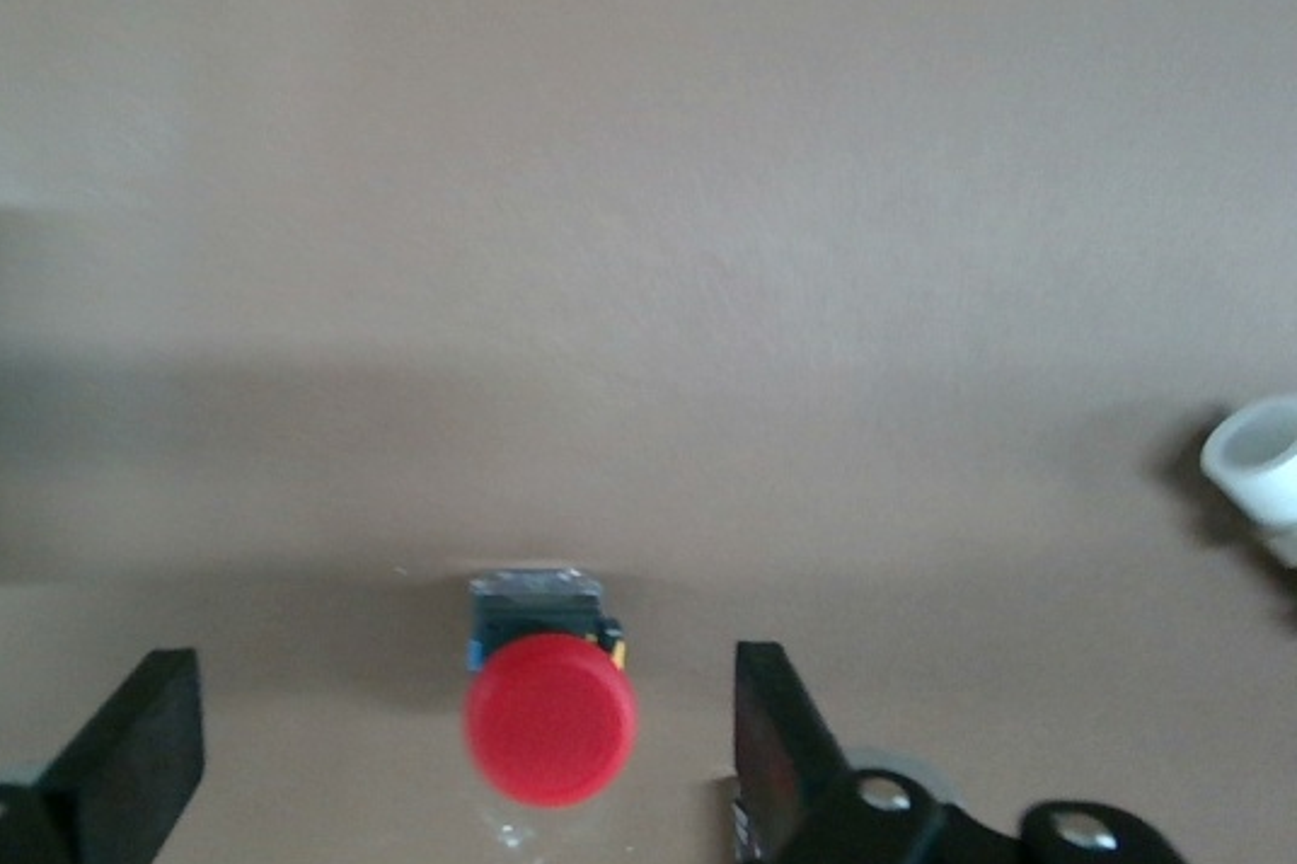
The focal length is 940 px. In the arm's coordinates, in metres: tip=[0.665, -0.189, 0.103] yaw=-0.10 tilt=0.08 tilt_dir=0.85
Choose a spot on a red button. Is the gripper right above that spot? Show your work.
Red button: at (550, 720)
Spot straight below the gripper: (477, 514)
Error right in the image: about 0.017 m
Error up in the image: about -0.031 m
Image right, in the arm's axes = (cos(yaw), sin(yaw)) = (cos(-0.10), sin(-0.10)) = (0.995, -0.100)
Image up, in the arm's axes = (-sin(yaw), cos(yaw)) = (0.100, 0.995)
Move = error right * image right + error up * image up = 0.017 * (0.995, -0.100) + (-0.031) * (0.100, 0.995) = (0.014, -0.033) m
New position = tip + move = (0.665, -0.189) + (0.014, -0.033) = (0.679, -0.222) m
Distance to move = sqrt(0.014^2 + (-0.033)^2) = 0.036 m
Lined up (within 0.02 m)? 0.036 >= 0.02, so no
